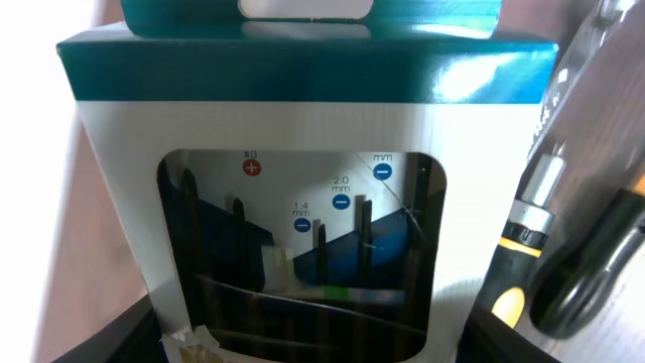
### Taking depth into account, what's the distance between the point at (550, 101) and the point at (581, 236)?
~6.7 cm

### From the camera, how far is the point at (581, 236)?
It's about 15.6 cm away.

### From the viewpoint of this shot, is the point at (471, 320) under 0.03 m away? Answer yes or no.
no

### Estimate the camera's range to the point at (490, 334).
Approximately 6.3 cm.

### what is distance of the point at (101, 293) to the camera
The depth is 29.7 cm.

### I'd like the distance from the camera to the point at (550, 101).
Roughly 15.4 cm.

